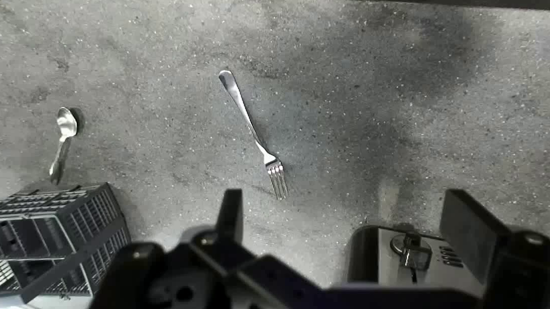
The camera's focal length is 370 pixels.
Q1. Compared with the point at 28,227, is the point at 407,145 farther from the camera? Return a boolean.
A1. false

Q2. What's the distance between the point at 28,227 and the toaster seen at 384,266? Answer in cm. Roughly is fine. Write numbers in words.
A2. fifty-three centimetres

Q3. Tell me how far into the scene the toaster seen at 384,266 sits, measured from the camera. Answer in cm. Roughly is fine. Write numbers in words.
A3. forty-four centimetres

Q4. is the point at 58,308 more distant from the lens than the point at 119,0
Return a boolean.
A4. true

